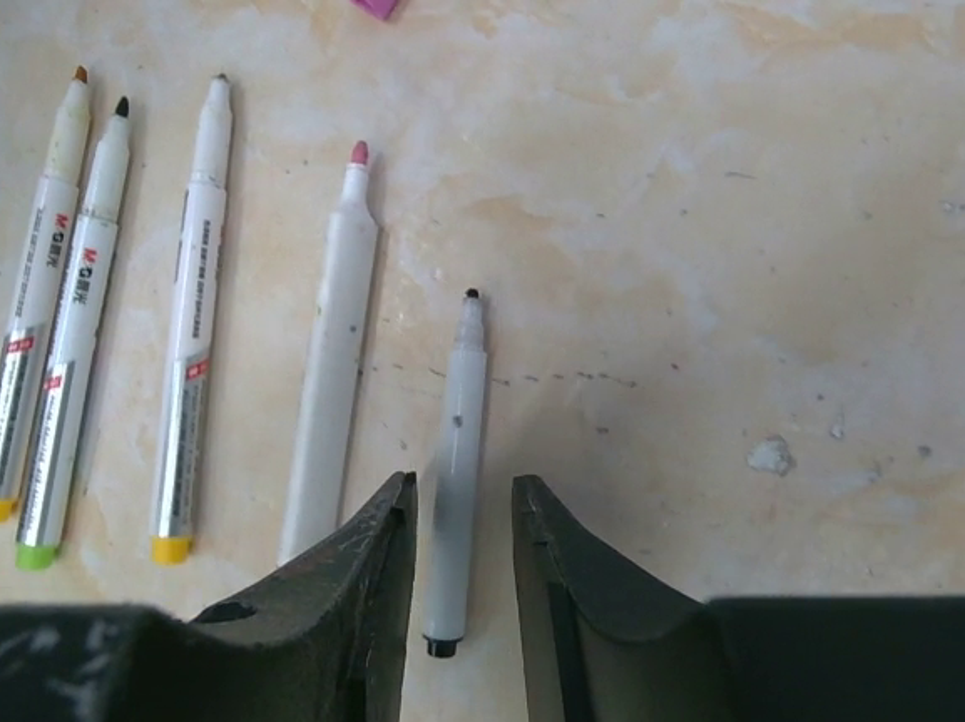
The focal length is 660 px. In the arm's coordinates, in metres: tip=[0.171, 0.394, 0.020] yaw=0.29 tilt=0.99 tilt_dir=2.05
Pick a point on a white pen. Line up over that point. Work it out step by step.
White pen: at (66, 385)
Spot straight below the gripper: (475, 494)
Error right in the picture ≈ -0.115 m
Error up in the picture ≈ 0.028 m
Picture right, in the arm's axes = (cos(yaw), sin(yaw)) = (cos(0.29), sin(0.29)) = (0.958, 0.286)
Picture up, in the arm's axes = (-sin(yaw), cos(yaw)) = (-0.286, 0.958)
Move = error right * picture right + error up * picture up = -0.115 * (0.958, 0.286) + 0.028 * (-0.286, 0.958) = (-0.118, -0.006) m
New position = tip + move = (0.171, 0.394) + (-0.118, -0.006) = (0.053, 0.388) m
Distance to move = sqrt((-0.118)^2 + (-0.006)^2) = 0.118 m
Lined up to begin with (within 0.02 m)? 0.118 >= 0.02, so no
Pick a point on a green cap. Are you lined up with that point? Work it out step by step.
Green cap: at (32, 559)
Spot straight below the gripper: (475, 494)
Error right in the picture ≈ -0.126 m
Error up in the picture ≈ -0.021 m
Picture right, in the arm's axes = (cos(yaw), sin(yaw)) = (cos(0.29), sin(0.29)) = (0.958, 0.286)
Picture up, in the arm's axes = (-sin(yaw), cos(yaw)) = (-0.286, 0.958)
Move = error right * picture right + error up * picture up = -0.126 * (0.958, 0.286) + (-0.021) * (-0.286, 0.958) = (-0.115, -0.056) m
New position = tip + move = (0.171, 0.394) + (-0.115, -0.056) = (0.056, 0.338) m
Distance to move = sqrt((-0.115)^2 + (-0.056)^2) = 0.128 m
Lined up (within 0.02 m)? 0.128 >= 0.02, so no
